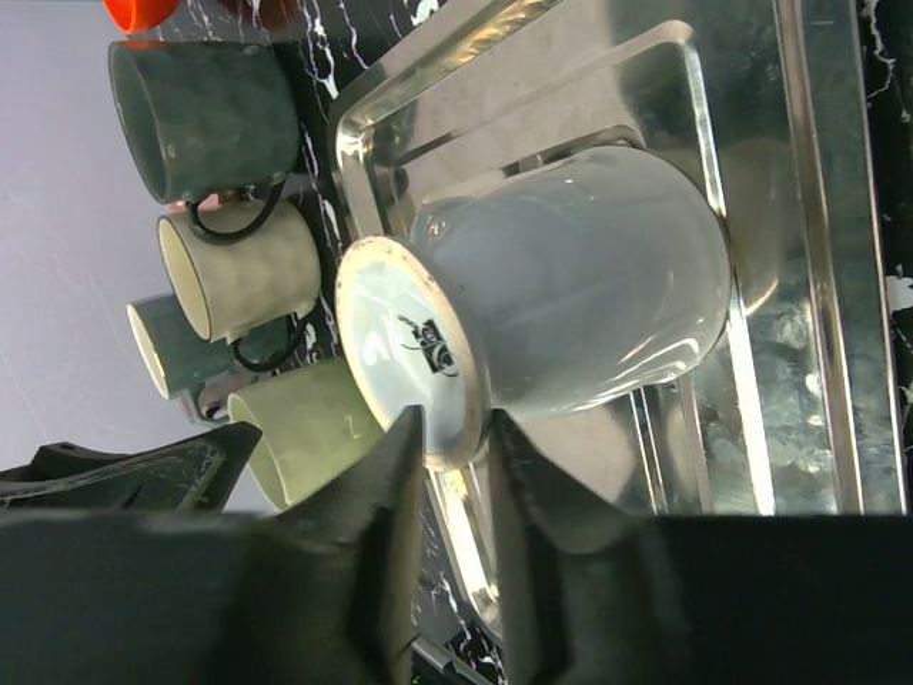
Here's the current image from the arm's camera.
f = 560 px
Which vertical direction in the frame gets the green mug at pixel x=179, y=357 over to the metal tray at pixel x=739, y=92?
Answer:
up
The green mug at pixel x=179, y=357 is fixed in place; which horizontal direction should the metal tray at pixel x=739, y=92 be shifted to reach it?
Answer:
left
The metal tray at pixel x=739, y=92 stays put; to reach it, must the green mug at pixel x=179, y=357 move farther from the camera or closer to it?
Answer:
closer
